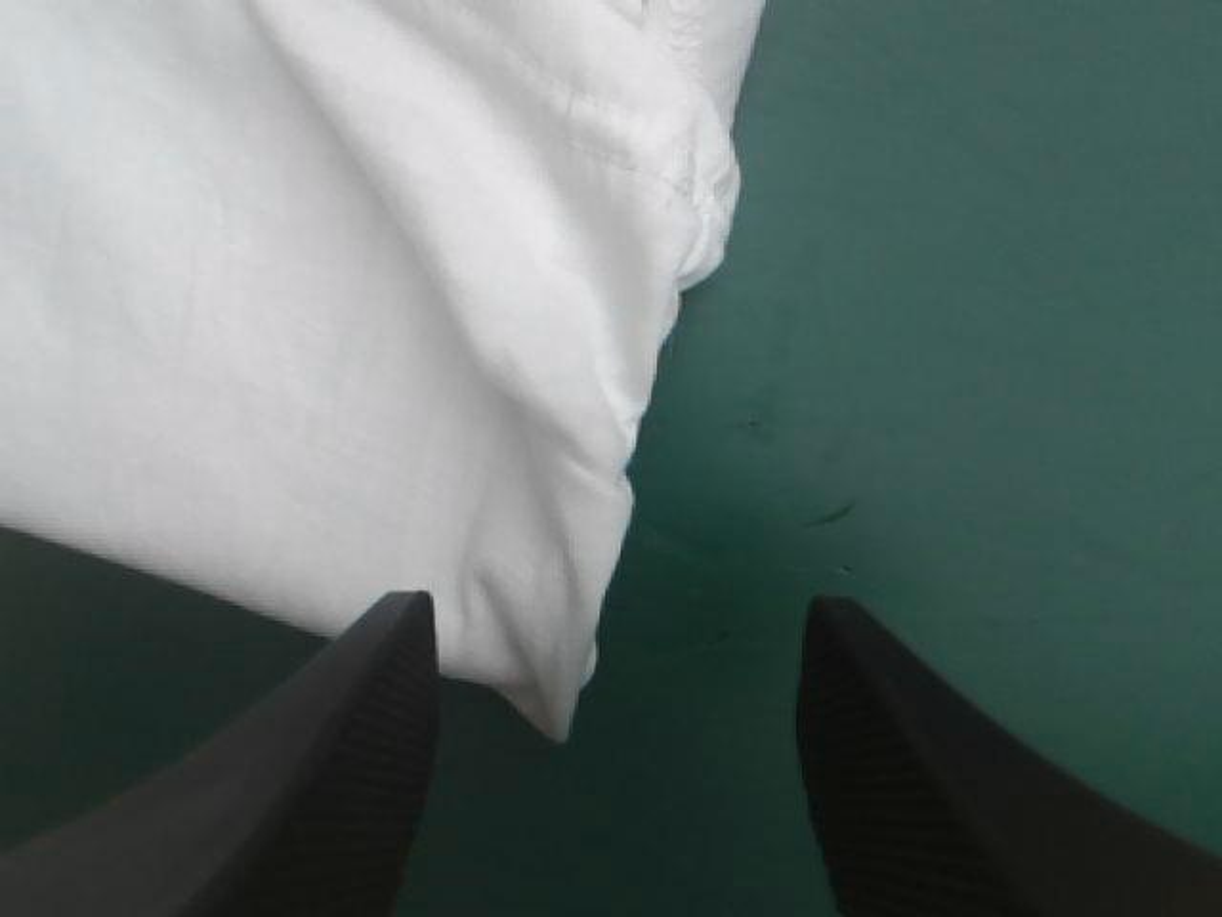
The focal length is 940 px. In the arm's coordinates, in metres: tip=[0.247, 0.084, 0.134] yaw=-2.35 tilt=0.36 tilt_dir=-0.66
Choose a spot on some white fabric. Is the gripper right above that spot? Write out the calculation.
White fabric: at (350, 258)
Going straight down, the gripper lands at: (626, 588)
Gap right in the picture: about -0.052 m
Gap up in the picture: about 0.060 m
Picture right, in the arm's axes = (cos(yaw), sin(yaw)) = (cos(-2.35), sin(-2.35)) = (-0.703, -0.711)
Picture up, in the arm's axes = (-sin(yaw), cos(yaw)) = (0.711, -0.703)
Move = gap right * picture right + gap up * picture up = -0.052 * (-0.703, -0.711) + 0.060 * (0.711, -0.703) = (0.079, -0.005) m
New position = tip + move = (0.247, 0.084) + (0.079, -0.005) = (0.326, 0.079) m
Distance to move = sqrt(0.079^2 + (-0.005)^2) = 0.079 m
Lined up (within 0.02 m)? 0.079 >= 0.02, so no
